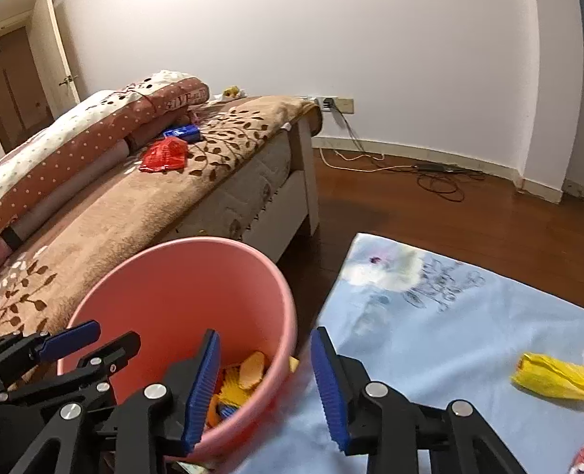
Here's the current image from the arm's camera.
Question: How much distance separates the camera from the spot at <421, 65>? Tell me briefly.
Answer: From the lens, the spot at <421, 65> is about 118.6cm away.

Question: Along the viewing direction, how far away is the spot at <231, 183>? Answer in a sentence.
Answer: The distance from the camera to the spot at <231, 183> is 58.3cm.

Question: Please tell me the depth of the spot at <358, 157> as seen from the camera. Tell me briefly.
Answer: The spot at <358, 157> is at a depth of 157.0cm.

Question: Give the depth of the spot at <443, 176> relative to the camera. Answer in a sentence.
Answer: From the look of it, the spot at <443, 176> is 135.0cm from the camera.

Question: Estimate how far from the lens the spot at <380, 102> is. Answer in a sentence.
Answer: In camera coordinates, the spot at <380, 102> has a depth of 141.6cm.

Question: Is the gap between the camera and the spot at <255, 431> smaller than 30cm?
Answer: Yes.

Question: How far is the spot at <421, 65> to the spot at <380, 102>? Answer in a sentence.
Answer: The distance separating the spot at <421, 65> and the spot at <380, 102> is roughly 32.4cm.

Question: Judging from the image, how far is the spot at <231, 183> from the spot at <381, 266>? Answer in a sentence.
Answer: In the real scene, the spot at <231, 183> and the spot at <381, 266> are separated by 39.9cm, point to point.

